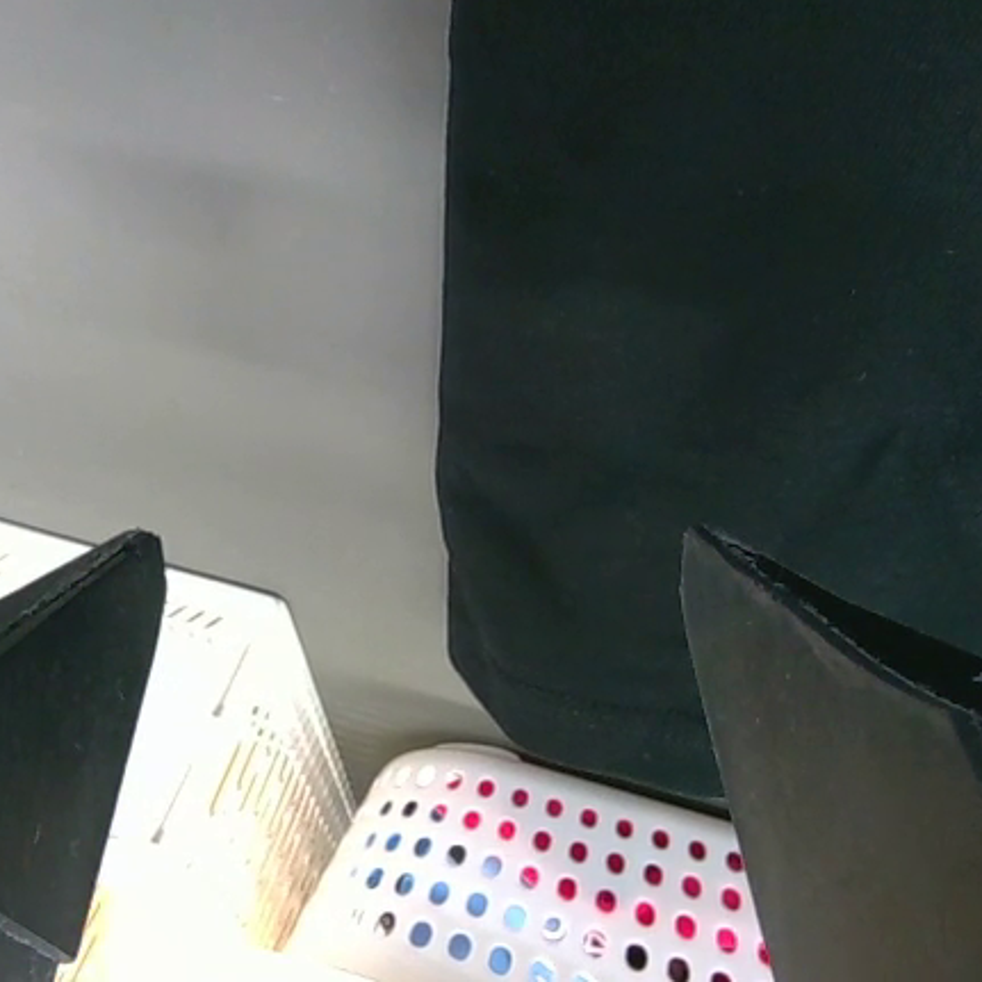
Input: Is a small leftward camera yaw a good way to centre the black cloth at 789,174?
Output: No
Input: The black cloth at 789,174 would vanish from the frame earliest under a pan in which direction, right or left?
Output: Left
